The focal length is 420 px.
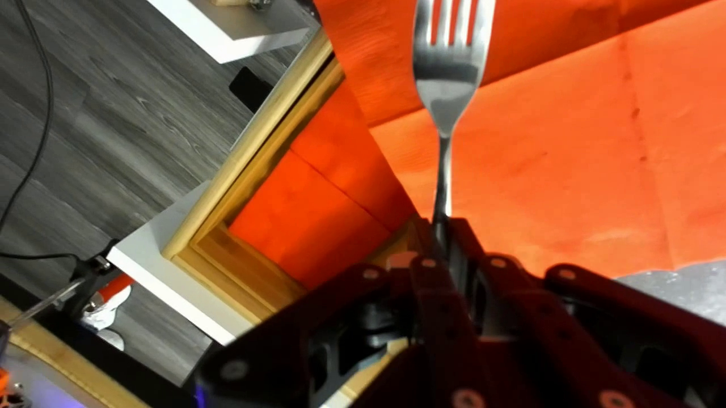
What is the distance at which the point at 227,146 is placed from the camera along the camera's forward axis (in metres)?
1.231

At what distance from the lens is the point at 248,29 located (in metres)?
0.284

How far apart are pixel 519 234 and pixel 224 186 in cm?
23.6

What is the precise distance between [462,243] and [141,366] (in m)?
0.358

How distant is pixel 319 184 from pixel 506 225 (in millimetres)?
210

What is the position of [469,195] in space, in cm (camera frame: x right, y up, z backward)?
(5.6, 0.5, -22.3)

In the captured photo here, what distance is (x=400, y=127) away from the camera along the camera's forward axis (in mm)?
215

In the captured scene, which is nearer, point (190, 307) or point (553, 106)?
point (553, 106)

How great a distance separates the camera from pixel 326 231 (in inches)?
16.50

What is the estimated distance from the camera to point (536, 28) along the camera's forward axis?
0.182 metres

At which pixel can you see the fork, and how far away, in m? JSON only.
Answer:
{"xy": [446, 107], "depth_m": 0.159}

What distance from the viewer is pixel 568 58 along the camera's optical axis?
18.4 cm

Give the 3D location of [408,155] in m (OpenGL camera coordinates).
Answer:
(0.023, 0.027, -0.224)

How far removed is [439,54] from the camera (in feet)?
0.504

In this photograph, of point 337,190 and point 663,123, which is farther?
point 337,190

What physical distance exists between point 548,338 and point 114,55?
1399 millimetres

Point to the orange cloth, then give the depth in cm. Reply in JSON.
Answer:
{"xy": [568, 165], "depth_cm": 20.6}

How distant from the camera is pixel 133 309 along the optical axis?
1.592 metres

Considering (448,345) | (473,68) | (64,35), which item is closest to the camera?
(448,345)
